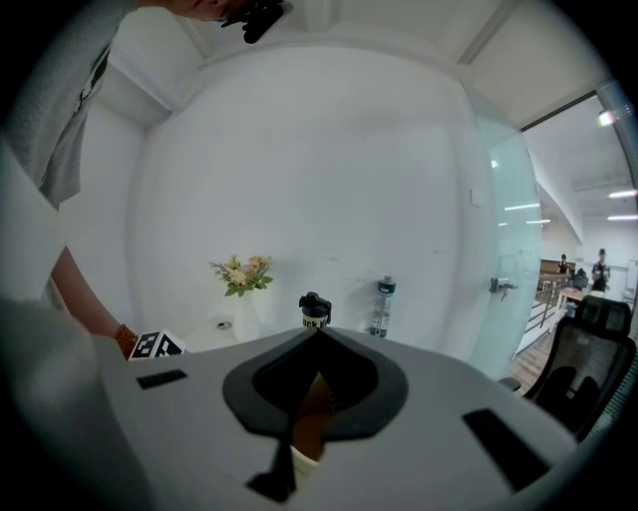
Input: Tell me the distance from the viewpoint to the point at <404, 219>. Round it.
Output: 0.59 metres
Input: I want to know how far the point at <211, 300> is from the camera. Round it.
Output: 0.64 metres
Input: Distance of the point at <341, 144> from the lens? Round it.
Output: 0.58 metres
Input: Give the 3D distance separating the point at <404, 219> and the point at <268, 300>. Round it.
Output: 0.69 metres
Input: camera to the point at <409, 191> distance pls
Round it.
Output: 0.58 metres
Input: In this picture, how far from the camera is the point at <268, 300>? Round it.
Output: 0.63 metres
